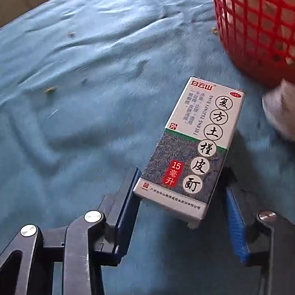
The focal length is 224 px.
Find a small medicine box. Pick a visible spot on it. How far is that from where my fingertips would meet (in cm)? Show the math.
Where the fingertips would meet: at (180, 174), depth: about 13.1 cm
Small medicine box: at (192, 145), depth: about 10.5 cm
Forward = object depth - fingertip depth = 10.5 - 13.1 = -2.6 cm
Right of the fingertips: about 0.6 cm
Down from the fingertips: about -2.1 cm
Straight-line distance = sqrt(forward^2 + right^2 + down^2) = sqrt((-2.6)^2 + 0.6^2 + (-2.1)^2) = 3.4 cm
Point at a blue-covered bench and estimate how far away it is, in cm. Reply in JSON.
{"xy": [72, 92], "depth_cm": 18.2}
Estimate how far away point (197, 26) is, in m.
0.213
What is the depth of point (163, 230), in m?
0.120
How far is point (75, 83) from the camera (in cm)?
18.8
